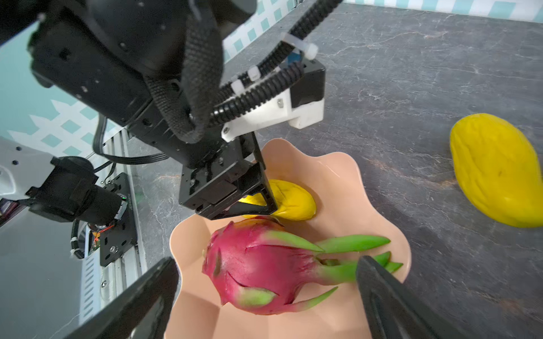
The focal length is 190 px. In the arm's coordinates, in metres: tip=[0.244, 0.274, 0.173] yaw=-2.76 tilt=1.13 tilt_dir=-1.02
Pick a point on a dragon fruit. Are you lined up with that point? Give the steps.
Dragon fruit: pixel (261, 263)
Spot straight below the gripper: (303, 289)
Gap right in the picture ~ -0.031 m
Gap up in the picture ~ 0.018 m
Picture right, in the arm's axes = (cos(yaw), sin(yaw)) = (cos(-2.76), sin(-2.76)) = (-0.928, -0.372)
Picture up, in the arm's axes = (-sin(yaw), cos(yaw)) = (0.372, -0.928)
Move = gap right * picture right + gap up * picture up = -0.031 * (-0.928, -0.372) + 0.018 * (0.372, -0.928) = (0.035, -0.005) m
Goal = tip + move = (0.244, 0.274) + (0.035, -0.005) = (0.279, 0.269) m
Distance to move = sqrt(0.035**2 + (-0.005)**2) = 0.035 m
Lined up (within 0.02 m)? 0.035 >= 0.02, so no
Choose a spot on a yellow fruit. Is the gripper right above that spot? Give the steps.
Yellow fruit: pixel (481, 128)
Spot straight below the gripper: (303, 289)
Gap right in the picture ~ 0.207 m
Gap up in the picture ~ 0.130 m
Picture right, in the arm's axes = (cos(yaw), sin(yaw)) = (cos(-2.76), sin(-2.76)) = (-0.928, -0.372)
Picture up, in the arm's axes = (-sin(yaw), cos(yaw)) = (0.372, -0.928)
Move = gap right * picture right + gap up * picture up = 0.207 * (-0.928, -0.372) + 0.130 * (0.372, -0.928) = (-0.144, -0.198) m
Goal = tip + move = (0.244, 0.274) + (-0.144, -0.198) = (0.100, 0.076) m
Distance to move = sqrt((-0.144)**2 + (-0.198)**2) = 0.245 m
Lined up (within 0.02 m)? 0.245 >= 0.02, so no
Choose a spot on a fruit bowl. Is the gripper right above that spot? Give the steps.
Fruit bowl: pixel (327, 174)
Spot straight below the gripper: (303, 289)
Gap right in the picture ~ 0.042 m
Gap up in the picture ~ 0.112 m
Picture right, in the arm's axes = (cos(yaw), sin(yaw)) = (cos(-2.76), sin(-2.76)) = (-0.928, -0.372)
Picture up, in the arm's axes = (-sin(yaw), cos(yaw)) = (0.372, -0.928)
Move = gap right * picture right + gap up * picture up = 0.042 * (-0.928, -0.372) + 0.112 * (0.372, -0.928) = (0.003, -0.120) m
Goal = tip + move = (0.244, 0.274) + (0.003, -0.120) = (0.247, 0.154) m
Distance to move = sqrt(0.003**2 + (-0.120)**2) = 0.120 m
Lined up (within 0.02 m)? 0.120 >= 0.02, so no
